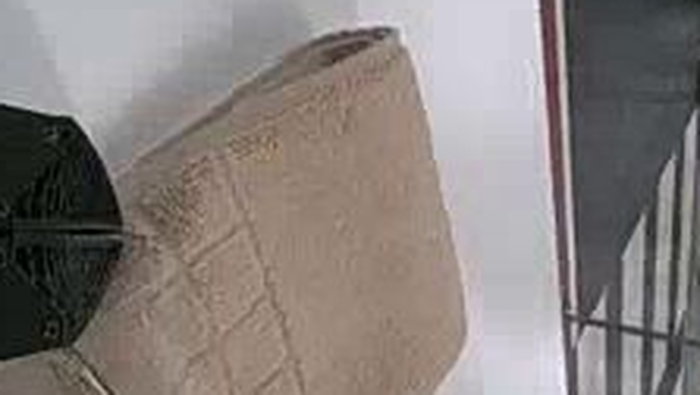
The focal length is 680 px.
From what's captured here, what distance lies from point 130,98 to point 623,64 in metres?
4.08

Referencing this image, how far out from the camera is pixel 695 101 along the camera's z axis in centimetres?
586.2

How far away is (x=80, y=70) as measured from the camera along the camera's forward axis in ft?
0.77

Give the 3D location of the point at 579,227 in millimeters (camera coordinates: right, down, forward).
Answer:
(1195, 159, 3544)

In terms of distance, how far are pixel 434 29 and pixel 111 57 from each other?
0.687ft

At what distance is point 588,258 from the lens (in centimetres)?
375.2

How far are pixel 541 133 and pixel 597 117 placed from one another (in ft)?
10.80

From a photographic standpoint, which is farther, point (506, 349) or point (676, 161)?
point (676, 161)

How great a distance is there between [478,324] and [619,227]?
406.0 centimetres

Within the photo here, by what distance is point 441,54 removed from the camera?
1.325ft

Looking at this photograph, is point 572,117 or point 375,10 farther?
point 572,117

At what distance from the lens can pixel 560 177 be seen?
10.505 feet

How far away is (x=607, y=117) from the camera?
12.317 feet

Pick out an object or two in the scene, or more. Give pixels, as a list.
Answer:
- towel [340, 221]

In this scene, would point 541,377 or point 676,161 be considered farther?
point 676,161

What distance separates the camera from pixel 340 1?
330 millimetres

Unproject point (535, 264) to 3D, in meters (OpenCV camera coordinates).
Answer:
(0.157, 0.058, 0.576)

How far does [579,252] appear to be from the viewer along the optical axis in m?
3.60
